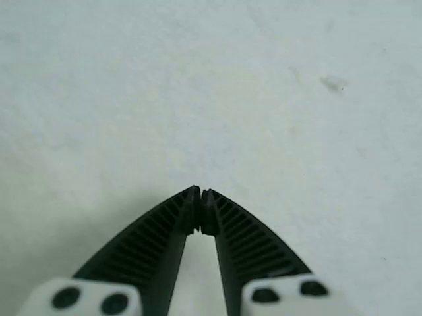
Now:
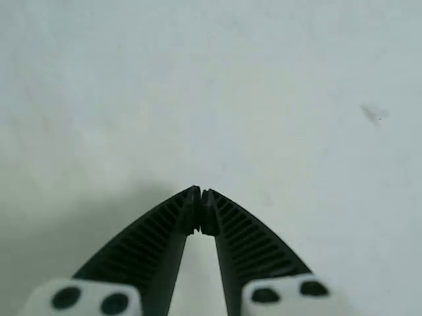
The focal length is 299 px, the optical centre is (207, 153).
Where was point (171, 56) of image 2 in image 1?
[122, 71]
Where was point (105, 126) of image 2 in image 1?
[70, 149]
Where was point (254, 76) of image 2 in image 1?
[207, 73]
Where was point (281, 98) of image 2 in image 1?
[239, 89]
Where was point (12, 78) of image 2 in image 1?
out of view
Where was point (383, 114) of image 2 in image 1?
[346, 83]
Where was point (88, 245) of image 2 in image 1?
[74, 266]
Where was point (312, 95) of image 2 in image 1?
[270, 79]
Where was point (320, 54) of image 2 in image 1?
[270, 38]
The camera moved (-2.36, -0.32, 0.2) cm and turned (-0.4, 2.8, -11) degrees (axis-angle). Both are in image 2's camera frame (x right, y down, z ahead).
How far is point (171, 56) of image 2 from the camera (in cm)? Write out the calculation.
Same point in image 1: (122, 71)
Lens distortion: small
Corrected for the turn = (122, 71) rotated by (0.4, -2.8, 11) degrees = (124, 51)
Disparity in x = 124 - 171 = -47 px
Pixels from centre = 124 - 207 = -83 px
Depth = (focal length * move right - pixels from centre * move ahead) / disparity = (299 * (-2.36) - (-83) * 0.2) / (-47) = (-705.64 - (-16.6)) / (-47) = -689.04 / (-47) = 14.7 cm
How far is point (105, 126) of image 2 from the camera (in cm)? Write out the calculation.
Same point in image 1: (70, 149)
Lens distortion: small
Corrected for the turn = (70, 149) rotated by (0.4, -2.8, 11) degrees = (56, 119)
Disparity in x = 56 - 105 = -49 px
Pixels from centre = 56 - 207 = -151 px
Depth = (focal length * move right - pixels from centre * move ahead) / disparity = (299 * (-2.36) - (-151) * 0.2) / (-49) = (-705.64 - (-30.2)) / (-49) = -675.44 / (-49) = 13.8 cm
